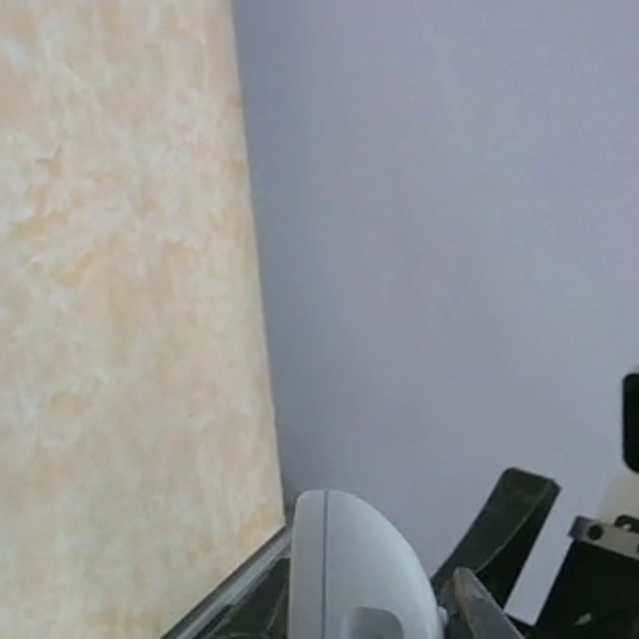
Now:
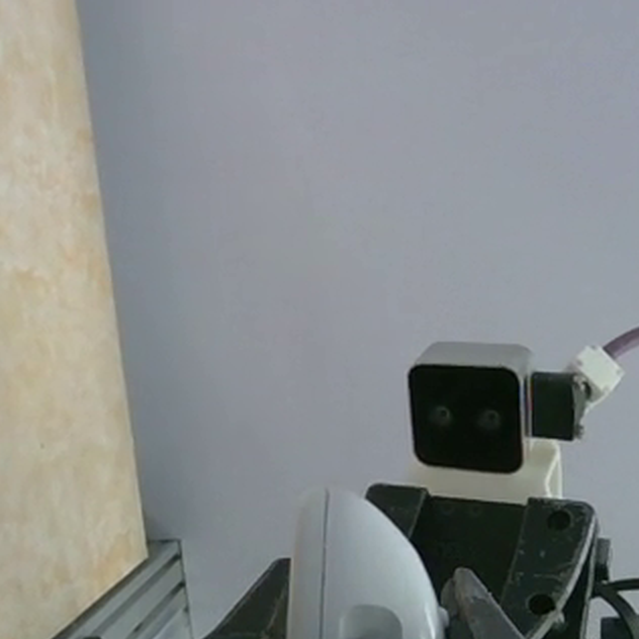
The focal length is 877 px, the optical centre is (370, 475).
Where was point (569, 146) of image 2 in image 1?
out of view
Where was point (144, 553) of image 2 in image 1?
[281, 521]
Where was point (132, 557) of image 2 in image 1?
[270, 526]
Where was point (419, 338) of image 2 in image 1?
[568, 308]
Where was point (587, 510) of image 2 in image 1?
moved
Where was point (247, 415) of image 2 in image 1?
[387, 384]
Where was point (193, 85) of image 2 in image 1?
[341, 45]
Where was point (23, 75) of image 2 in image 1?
[177, 42]
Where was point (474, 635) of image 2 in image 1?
on the gripper
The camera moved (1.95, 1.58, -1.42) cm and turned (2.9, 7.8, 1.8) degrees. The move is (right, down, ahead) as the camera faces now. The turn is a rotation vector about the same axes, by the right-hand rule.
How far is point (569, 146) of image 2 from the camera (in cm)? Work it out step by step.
Match in image 1: out of view, so can't triangulate
Depth ≈ 75.9 cm
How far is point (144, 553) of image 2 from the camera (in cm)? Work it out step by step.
Match in image 1: (281, 521)
Lens distortion: small
With the camera's turn undone = (281, 521) rotated by (-2.9, -7.8, -1.8) degrees = (160, 572)
Parallax in y = 572 - 553 = 19 px
Pixels from centre = 572 - 475 = 97 px
Depth = (focal length · move down - pixels from centre · move ahead) / parallax = (877 · 1.58 - 97 · (-1.42)) / 19 = (1385.66 - (-137.74)) / 19 = 1523.4 / 19 = 80.2 cm
